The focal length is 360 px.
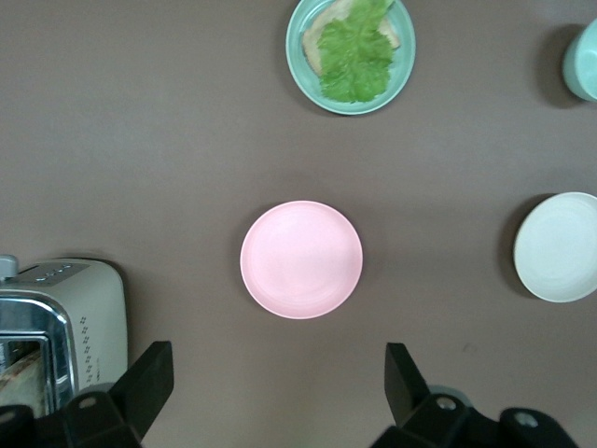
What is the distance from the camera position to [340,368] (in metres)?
0.654

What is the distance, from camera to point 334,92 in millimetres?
564

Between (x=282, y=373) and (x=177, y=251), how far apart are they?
0.283 m

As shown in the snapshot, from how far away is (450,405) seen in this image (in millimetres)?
102

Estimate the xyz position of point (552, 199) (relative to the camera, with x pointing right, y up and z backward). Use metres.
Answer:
(0.435, 0.050, -0.620)

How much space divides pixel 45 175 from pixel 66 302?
0.788 feet

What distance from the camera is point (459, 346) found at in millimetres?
671

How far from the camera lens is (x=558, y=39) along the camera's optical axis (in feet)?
1.985

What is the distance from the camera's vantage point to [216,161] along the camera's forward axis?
1.898 ft

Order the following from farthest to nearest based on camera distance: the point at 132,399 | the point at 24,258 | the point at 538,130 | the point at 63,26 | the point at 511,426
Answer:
1. the point at 538,130
2. the point at 24,258
3. the point at 63,26
4. the point at 132,399
5. the point at 511,426

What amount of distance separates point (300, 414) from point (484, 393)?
357 millimetres

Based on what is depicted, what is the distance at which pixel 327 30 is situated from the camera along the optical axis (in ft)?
1.726

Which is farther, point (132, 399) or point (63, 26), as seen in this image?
point (63, 26)

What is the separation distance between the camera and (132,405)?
0.384 feet

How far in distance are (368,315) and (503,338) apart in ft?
0.881

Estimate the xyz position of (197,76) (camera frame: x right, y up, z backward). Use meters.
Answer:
(-0.161, 0.235, -0.556)

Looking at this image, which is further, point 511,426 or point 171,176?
point 171,176

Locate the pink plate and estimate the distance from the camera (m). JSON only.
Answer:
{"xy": [300, 258], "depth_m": 0.610}
